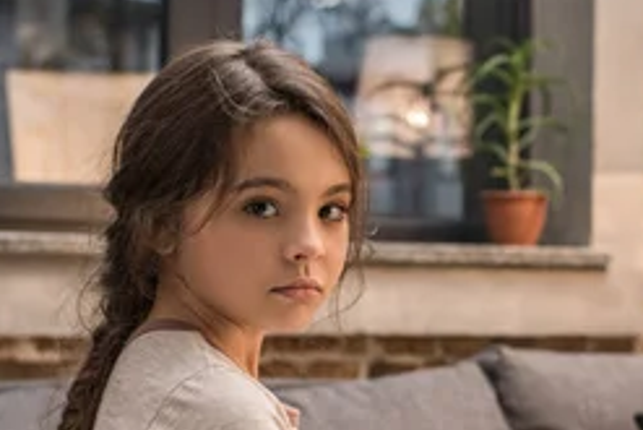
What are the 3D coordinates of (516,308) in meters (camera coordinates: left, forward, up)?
(-0.42, 3.14, -0.20)

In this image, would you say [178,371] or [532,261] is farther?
[532,261]

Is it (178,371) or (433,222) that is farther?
(433,222)

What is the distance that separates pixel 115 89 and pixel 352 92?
1.88 feet

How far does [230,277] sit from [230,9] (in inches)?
82.4

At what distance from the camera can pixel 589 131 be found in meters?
3.32

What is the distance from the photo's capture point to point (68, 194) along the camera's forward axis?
3017 millimetres

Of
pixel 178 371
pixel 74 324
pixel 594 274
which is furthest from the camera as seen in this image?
pixel 594 274

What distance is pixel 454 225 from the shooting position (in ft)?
11.0

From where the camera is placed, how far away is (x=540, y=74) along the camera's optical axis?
3370mm

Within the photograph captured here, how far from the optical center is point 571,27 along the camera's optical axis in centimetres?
337

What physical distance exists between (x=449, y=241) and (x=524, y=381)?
0.82m

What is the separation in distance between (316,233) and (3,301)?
167 centimetres

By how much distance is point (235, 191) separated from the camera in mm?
1147

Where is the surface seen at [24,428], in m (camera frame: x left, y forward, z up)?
(0.43, 2.15, -0.31)

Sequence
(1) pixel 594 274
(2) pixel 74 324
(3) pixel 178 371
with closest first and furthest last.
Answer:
(3) pixel 178 371 → (2) pixel 74 324 → (1) pixel 594 274

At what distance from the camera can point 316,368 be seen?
303 centimetres

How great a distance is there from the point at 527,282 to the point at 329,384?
828 millimetres

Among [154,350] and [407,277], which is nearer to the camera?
[154,350]

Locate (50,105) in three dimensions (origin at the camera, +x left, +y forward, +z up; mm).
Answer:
(556, 3077, 224)

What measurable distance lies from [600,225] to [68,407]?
7.23 feet

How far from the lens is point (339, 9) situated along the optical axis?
11.1 feet

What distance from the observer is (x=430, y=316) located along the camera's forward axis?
3.06m
